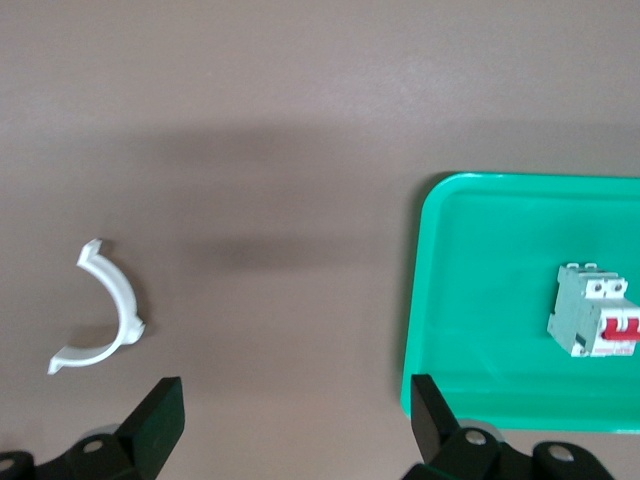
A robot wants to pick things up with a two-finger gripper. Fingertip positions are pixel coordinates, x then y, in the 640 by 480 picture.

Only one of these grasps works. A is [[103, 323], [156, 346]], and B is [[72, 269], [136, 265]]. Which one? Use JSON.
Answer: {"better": "A", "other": "slips"}

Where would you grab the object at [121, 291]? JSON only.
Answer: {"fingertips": [[114, 319], [154, 334]]}

